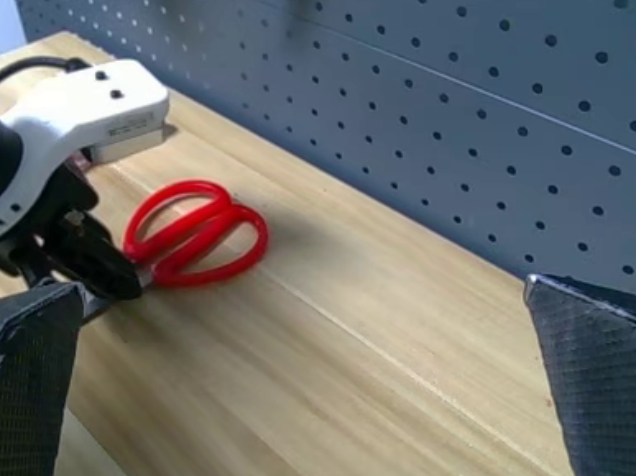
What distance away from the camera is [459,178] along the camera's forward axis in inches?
15.56

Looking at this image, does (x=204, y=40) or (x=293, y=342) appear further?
(x=204, y=40)

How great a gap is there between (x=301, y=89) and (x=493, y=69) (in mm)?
147

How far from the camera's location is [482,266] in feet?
1.33

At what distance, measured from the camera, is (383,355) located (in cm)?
34.7

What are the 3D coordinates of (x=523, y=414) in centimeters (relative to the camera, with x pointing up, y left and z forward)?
(-8.6, -9.9, 32.3)

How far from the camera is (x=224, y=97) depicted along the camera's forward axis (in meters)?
0.52

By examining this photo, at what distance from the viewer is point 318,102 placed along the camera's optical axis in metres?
0.45

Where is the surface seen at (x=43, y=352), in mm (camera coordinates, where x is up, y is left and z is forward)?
(-15, 35, 80)

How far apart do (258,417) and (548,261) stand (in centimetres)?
18.6

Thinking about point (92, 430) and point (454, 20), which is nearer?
point (92, 430)

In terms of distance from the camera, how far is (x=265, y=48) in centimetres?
45.9

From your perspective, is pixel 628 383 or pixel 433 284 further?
pixel 433 284

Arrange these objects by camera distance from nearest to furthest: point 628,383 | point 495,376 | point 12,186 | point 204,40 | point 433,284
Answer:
point 628,383 → point 12,186 → point 495,376 → point 433,284 → point 204,40

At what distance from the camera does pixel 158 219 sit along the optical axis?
0.43 meters

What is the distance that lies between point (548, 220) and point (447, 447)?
5.42 inches

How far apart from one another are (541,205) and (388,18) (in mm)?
133

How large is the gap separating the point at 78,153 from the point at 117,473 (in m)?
0.15

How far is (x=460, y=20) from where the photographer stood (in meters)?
0.34

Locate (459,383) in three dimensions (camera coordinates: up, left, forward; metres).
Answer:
(-0.074, -0.071, 0.335)

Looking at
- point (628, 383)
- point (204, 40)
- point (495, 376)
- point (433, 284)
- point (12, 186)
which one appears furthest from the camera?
point (204, 40)

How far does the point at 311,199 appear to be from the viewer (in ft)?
1.47

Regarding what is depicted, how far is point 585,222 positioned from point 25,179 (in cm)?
27.6
